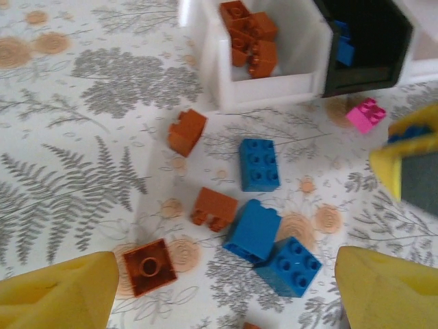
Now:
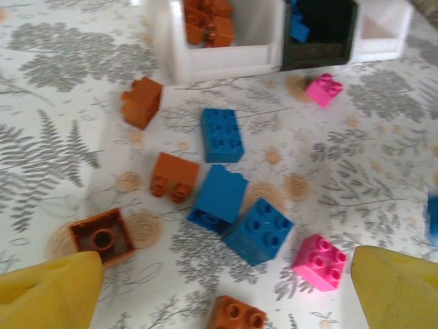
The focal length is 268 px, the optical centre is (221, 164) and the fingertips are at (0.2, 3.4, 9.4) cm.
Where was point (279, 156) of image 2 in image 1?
[313, 186]
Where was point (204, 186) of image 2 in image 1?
[240, 222]
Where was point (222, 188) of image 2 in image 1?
[256, 224]
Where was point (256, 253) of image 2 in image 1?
[284, 287]
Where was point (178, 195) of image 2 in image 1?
[216, 227]
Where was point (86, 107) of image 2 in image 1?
[136, 134]
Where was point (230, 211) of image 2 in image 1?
[263, 248]
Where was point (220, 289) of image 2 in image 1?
[248, 315]
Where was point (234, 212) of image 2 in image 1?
[267, 248]
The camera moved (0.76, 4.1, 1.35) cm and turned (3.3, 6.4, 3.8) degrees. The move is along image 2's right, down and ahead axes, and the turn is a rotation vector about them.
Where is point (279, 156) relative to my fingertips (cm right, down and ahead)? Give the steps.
Same point in image 1: (313, 186)
Lens distortion: small
Corrected for the turn = (313, 186) rotated by (-3.3, -6.4, -3.8) degrees = (283, 196)
Parallax in y = 196 - 156 = 40 px
Pixels from centre = 196 - 164 = 32 px
Depth = (focal length · move down - pixels from centre · move ahead) / parallax = (268 · 4.1 - 32 · 1.35) / 40 = (1098.8 - 43.2) / 40 = 1055.6 / 40 = 26.4 cm
Right of the camera = (x - centre x) · depth / focal length = (279 - 221) · 26.4 / 268 = 5.7 cm
Down from the camera = (y - centre y) · depth / focal length = (156 - 164) · 26.4 / 268 = -0.8 cm
Offset = (right, down, depth) - fingertips = (5.7, -0.8, 26.4) - (0.2, 3.4, 9.4) = (5.5, -4.2, 17.0) cm
Would closing now pinch that exact spot? no
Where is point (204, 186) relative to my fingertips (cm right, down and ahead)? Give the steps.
Same point in image 1: (240, 222)
Lens distortion: small
Corrected for the turn = (240, 222) rotated by (-3.3, -6.4, -3.8) degrees = (214, 238)
Parallax in y = 238 - 186 = 52 px
Pixels from centre = 238 - 164 = 74 px
Depth = (focal length · move down - pixels from centre · move ahead) / parallax = (268 · 4.1 - 74 · 1.35) / 52 = (1098.8 - 99.9) / 52 = 998.9 / 52 = 19.2 cm
Right of the camera = (x - centre x) · depth / focal length = (204 - 221) · 19.2 / 268 = -1.2 cm
Down from the camera = (y - centre y) · depth / focal length = (186 - 164) · 19.2 / 268 = 1.6 cm
Offset = (right, down, depth) - fingertips = (-1.2, 1.6, 19.2) - (0.2, 3.4, 9.4) = (-1.4, -1.8, 9.8) cm
Would closing now pinch that exact spot? no
